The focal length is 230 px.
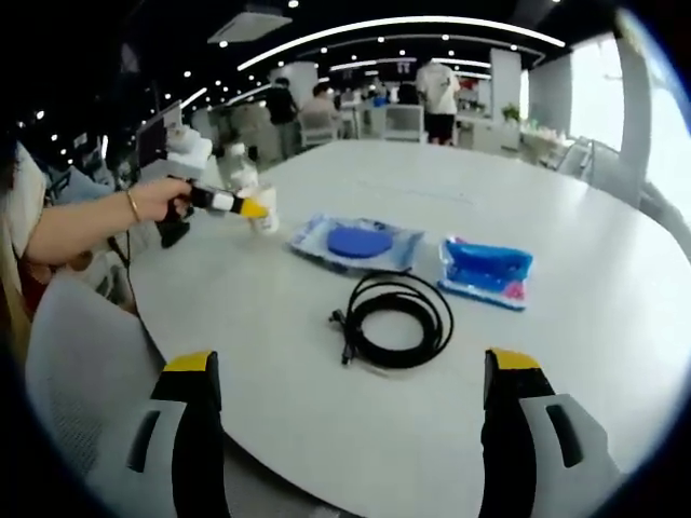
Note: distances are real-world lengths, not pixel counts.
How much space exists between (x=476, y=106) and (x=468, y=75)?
0.81 metres

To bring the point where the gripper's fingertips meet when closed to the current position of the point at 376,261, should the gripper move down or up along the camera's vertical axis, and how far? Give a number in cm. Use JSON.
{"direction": "up", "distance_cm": 4.6}

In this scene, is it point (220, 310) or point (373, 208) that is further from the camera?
point (373, 208)

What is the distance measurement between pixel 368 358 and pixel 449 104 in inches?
109.78

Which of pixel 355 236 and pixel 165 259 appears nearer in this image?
pixel 355 236

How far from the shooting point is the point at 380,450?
139 mm

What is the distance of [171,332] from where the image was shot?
9.70 inches

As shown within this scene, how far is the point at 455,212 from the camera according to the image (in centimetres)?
43.2

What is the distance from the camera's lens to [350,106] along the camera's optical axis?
10.249 feet

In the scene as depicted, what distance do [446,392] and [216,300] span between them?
1.056 ft

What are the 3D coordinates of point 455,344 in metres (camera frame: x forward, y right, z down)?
(0.213, 0.112, 0.096)

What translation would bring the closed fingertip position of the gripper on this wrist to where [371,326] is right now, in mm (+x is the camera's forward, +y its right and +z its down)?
(119, 13, 25)

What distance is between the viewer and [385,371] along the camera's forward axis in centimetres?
20.2

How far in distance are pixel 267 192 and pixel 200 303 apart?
0.21 meters

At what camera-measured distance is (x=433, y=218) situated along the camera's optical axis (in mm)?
417

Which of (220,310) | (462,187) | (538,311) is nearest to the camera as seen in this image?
(538,311)

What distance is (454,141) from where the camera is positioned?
2.30 metres

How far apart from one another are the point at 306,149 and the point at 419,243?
3306 millimetres

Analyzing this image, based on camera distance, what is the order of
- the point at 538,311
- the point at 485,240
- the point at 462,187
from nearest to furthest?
the point at 538,311
the point at 485,240
the point at 462,187

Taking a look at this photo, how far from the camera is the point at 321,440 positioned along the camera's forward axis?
150 millimetres

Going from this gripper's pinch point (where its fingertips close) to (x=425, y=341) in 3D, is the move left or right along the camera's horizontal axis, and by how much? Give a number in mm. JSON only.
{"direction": "right", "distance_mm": 67}

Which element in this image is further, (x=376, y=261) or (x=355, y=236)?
(x=355, y=236)

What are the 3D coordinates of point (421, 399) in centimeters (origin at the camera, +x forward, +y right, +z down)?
(17.2, 6.6, 13.4)

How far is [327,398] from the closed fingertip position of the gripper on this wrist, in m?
0.10

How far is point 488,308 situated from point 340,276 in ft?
0.67

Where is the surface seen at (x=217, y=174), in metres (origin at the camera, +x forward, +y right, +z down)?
(1.801, -1.249, -0.759)

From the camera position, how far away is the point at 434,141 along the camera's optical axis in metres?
2.35
